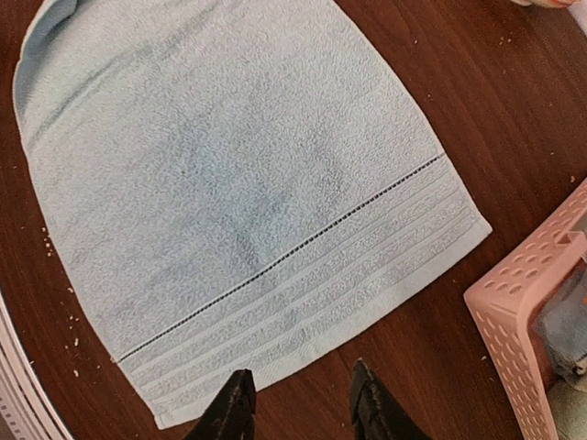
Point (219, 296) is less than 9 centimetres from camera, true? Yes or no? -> no
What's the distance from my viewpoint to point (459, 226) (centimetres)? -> approx. 20.0 centimetres
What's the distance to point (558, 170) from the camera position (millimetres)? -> approx. 198 millimetres
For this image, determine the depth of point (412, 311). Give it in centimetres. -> approx. 19.9 centimetres
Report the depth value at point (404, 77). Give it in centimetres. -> approx. 20.8 centimetres
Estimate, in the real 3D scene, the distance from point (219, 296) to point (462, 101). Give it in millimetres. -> approx. 231 millimetres
